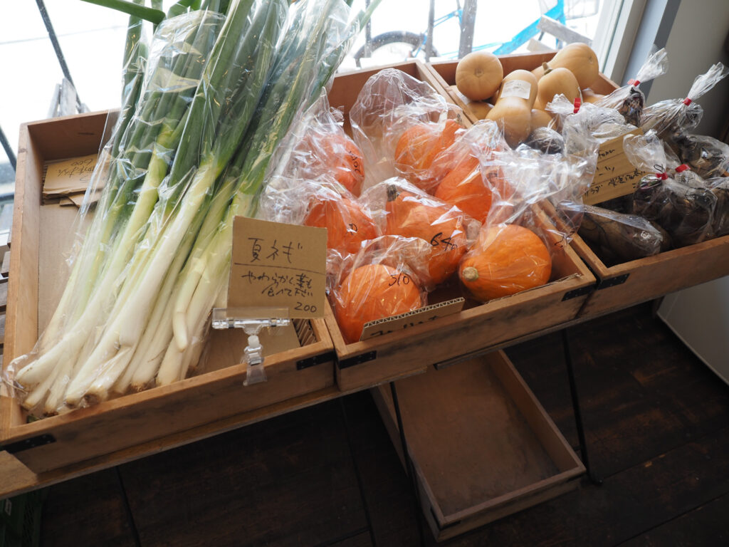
[request] Estimate how far from the lens the dark vegetable in plastic bag at [620, 236] is. Round it.
[reply] The dark vegetable in plastic bag at [620, 236] sits about 103 cm away.
[request] How far is the cardboard price tag at [411, 318] from me, looking through this camera? Round it.
[reply] Around 90 cm.
[request] i need the depth for the kabocha squash in plastic bag at [422, 225]
Round it.
[reply] The camera is 100 cm from the kabocha squash in plastic bag at [422, 225].
[request] The shallow wooden tray at [461, 323] and the spot at pixel [260, 444]: which is further from the camera?
[reply] The spot at pixel [260, 444] is further.
[request] Which one is more distant from the lens: the spot at pixel [201, 27] or the spot at pixel [507, 456]?
[reply] The more distant is the spot at pixel [507, 456].
[request] Depth reading at the spot at pixel [469, 243]? Round it.
[reply] Somewhere near 102 cm.
